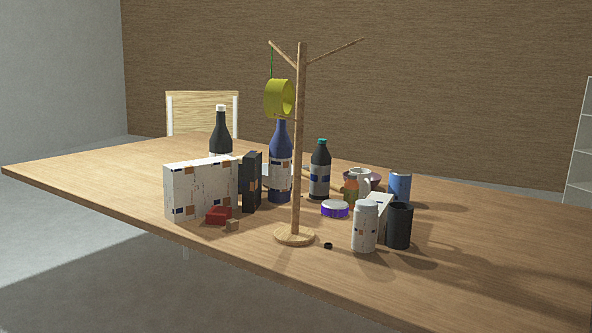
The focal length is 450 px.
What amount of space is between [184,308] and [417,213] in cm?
113.7

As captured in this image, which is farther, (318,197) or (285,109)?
(318,197)

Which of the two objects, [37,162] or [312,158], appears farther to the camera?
[37,162]

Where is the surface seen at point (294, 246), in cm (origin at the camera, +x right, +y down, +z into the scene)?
(-0.4, 20.6, 116.0)

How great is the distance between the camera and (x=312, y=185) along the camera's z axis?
1.507m

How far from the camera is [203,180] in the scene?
1298mm

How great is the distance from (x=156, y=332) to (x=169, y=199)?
0.814 metres

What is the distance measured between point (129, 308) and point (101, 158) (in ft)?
2.162

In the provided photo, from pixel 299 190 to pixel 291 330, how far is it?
36.23 inches

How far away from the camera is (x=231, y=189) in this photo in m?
1.373

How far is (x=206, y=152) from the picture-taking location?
2071mm

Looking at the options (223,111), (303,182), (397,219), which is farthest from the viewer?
(303,182)

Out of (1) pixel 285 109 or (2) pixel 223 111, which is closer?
(1) pixel 285 109

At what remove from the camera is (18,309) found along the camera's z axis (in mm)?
1919

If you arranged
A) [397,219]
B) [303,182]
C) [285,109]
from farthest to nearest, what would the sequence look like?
[303,182] → [285,109] → [397,219]

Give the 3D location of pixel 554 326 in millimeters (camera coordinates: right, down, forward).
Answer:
(498, 307, 870)

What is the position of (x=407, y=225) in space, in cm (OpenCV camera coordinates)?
(28.4, 15.1, 115.2)

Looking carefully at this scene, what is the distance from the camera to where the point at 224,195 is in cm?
136.1

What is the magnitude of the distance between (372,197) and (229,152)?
48.3 cm

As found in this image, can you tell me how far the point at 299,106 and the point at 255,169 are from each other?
307mm

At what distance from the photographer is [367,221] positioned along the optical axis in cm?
110.5

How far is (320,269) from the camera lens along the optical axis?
3.445 ft

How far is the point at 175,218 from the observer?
126.5 centimetres
